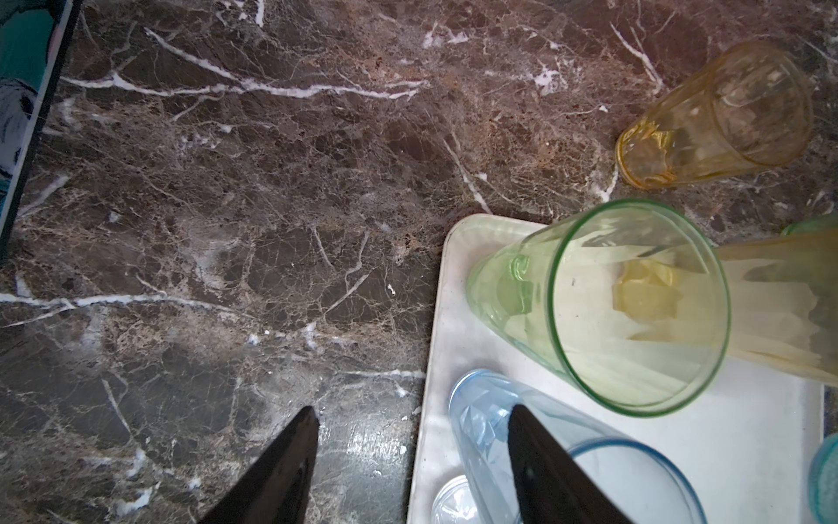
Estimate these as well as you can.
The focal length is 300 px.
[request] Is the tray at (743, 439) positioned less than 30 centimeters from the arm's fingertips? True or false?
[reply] false
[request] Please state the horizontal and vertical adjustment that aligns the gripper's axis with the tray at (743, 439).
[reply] right: 31.5 centimeters, down: 18.3 centimeters
